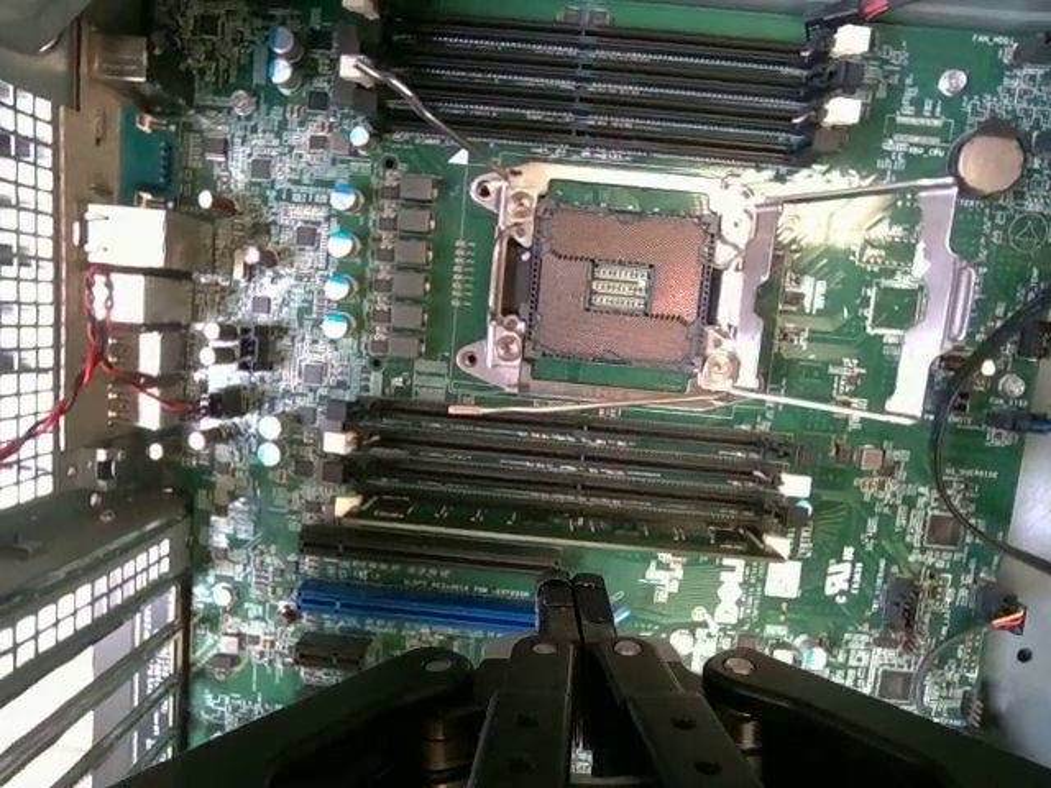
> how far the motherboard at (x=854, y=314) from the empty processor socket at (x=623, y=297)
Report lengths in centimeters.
8
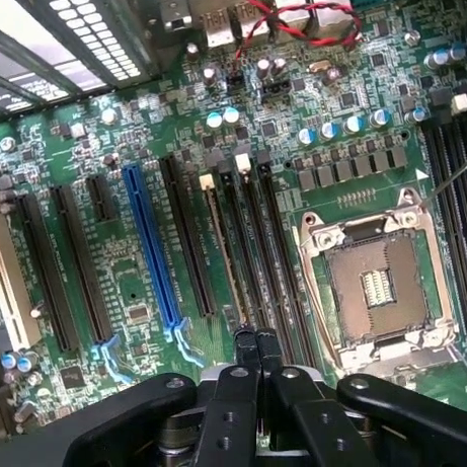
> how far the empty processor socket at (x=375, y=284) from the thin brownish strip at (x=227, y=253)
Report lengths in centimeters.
9
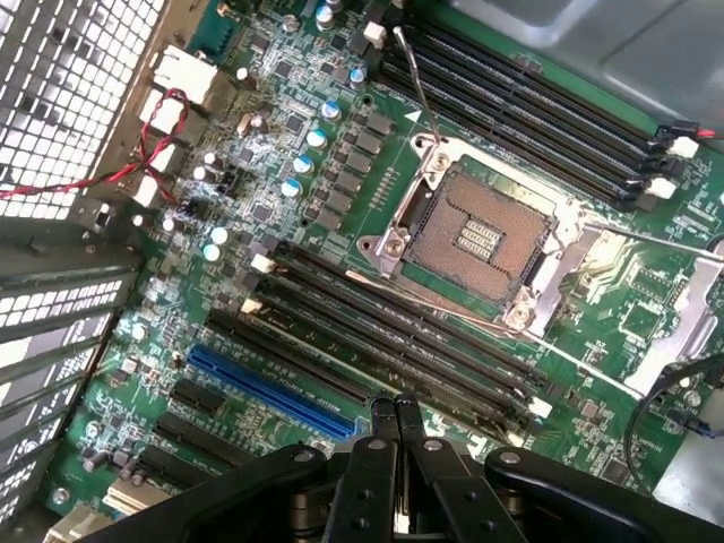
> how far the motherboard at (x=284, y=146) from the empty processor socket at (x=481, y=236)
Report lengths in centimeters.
11
